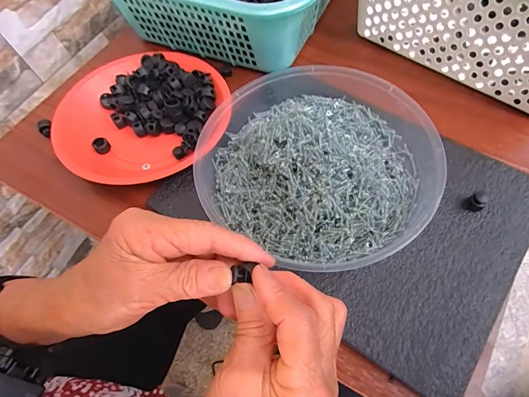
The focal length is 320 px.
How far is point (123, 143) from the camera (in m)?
0.363
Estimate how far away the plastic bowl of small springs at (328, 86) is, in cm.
32.5
